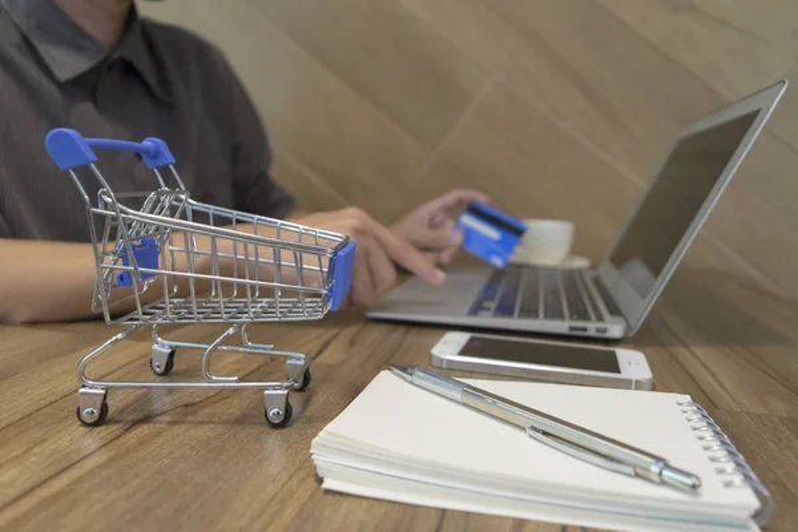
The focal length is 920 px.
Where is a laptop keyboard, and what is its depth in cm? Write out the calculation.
Position in the image: (537, 295)
Opposite edges: (480, 293), (611, 301)
Apparent span = √((611 - 480)² + (301 - 293)²) = 131 px
Actual span ≈ 9.4 cm
Distance from the camera = focal length × actual span / apparent span = 920 × 9.4 / 131 = 66.0 cm
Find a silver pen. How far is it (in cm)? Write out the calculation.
Position in the image: (555, 431)
Opposite edges: (390, 365), (698, 487)
Apparent span = √((698 - 390)² + (487 - 365)²) = 331 px
Actual span ≈ 14.1 cm
Distance from the camera = focal length × actual span / apparent span = 920 × 14.1 / 331 = 39.2 cm
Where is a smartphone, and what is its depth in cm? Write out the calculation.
Position in the image: (544, 359)
Opposite edges: (432, 349), (651, 373)
Apparent span = √((651 - 432)² + (373 - 349)²) = 220 px
Actual span ≈ 12.1 cm
Distance from the camera = focal length × actual span / apparent span = 920 × 12.1 / 220 = 50.6 cm
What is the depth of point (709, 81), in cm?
80.7
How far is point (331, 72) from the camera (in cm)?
86.4
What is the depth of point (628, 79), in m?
0.822
